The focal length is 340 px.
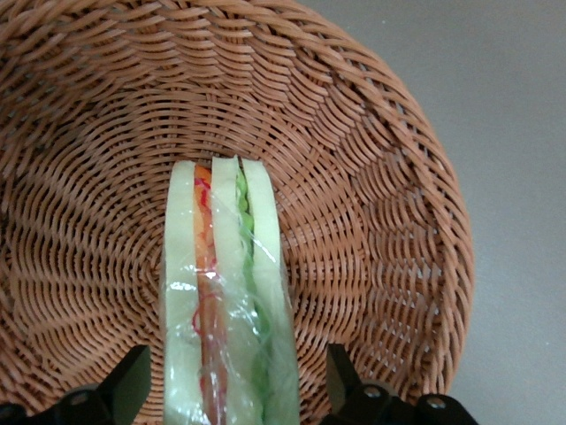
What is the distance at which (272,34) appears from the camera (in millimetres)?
153

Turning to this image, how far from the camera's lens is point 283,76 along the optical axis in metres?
0.17

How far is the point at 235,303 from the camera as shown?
5.19 inches

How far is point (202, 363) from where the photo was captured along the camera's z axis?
0.12 m

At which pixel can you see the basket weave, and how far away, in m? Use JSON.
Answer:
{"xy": [372, 221], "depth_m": 0.198}

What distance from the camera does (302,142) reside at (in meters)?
0.20

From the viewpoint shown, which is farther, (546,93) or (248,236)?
(546,93)

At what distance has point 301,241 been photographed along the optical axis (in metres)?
0.20

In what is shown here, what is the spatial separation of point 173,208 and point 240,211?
0.03m

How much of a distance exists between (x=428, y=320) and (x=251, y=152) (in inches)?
5.08

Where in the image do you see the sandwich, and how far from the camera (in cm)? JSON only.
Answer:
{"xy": [226, 292], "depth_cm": 13.3}

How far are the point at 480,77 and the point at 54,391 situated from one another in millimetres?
324

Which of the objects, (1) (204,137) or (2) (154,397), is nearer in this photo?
(1) (204,137)

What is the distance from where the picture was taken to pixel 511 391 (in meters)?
0.24

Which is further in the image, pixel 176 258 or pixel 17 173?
pixel 17 173

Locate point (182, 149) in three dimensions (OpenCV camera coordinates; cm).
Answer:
(-5.8, -3.8, 19.3)

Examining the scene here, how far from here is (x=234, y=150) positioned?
0.19 meters

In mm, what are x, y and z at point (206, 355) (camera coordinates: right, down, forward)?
(-28, 50, 123)

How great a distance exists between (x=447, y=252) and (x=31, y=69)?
0.701 feet
